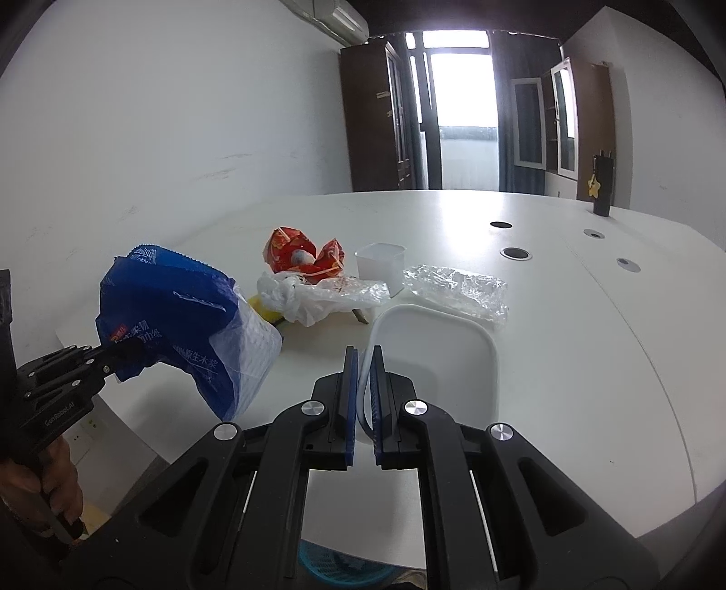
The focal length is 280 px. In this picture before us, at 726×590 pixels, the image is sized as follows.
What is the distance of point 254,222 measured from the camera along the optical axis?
0.902 metres

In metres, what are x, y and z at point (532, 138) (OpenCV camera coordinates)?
(1.805, -1.579, 2.226)

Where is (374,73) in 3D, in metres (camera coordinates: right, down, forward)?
(0.109, -1.811, 1.846)

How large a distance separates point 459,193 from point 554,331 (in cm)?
83.5

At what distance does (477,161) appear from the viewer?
9.459 ft

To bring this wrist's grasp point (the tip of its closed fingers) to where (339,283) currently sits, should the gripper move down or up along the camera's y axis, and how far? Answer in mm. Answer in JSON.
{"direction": "up", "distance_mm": 41}

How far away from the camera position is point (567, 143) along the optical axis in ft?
5.543

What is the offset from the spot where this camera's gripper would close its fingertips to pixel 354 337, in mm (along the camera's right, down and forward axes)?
(-10, 20, 184)

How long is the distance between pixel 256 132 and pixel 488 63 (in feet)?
9.197

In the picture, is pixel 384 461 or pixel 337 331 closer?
pixel 384 461

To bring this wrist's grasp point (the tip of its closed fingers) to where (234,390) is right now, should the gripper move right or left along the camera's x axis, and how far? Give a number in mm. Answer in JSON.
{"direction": "left", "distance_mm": 76}

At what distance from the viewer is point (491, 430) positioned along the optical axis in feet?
0.220

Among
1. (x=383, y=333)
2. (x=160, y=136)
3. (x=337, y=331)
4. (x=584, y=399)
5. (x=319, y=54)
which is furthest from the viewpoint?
(x=319, y=54)

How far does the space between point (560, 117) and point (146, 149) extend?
2868 millimetres

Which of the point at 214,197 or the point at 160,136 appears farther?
the point at 214,197

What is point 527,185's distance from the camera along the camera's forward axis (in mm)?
2560

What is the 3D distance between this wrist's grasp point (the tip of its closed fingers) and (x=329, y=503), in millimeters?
117

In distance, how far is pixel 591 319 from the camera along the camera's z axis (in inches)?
10.69

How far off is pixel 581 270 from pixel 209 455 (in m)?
0.546

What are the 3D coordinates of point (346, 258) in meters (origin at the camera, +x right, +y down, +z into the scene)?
(-0.028, -0.054, 0.520)

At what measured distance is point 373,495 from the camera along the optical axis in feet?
0.504

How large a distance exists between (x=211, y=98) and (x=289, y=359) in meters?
1.215

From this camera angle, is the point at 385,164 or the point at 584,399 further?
the point at 385,164

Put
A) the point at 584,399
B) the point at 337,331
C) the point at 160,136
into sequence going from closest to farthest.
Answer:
the point at 584,399, the point at 337,331, the point at 160,136

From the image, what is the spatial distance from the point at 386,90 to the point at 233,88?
1424 millimetres

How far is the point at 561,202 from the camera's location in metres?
0.832

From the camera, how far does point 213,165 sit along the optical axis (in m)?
0.991
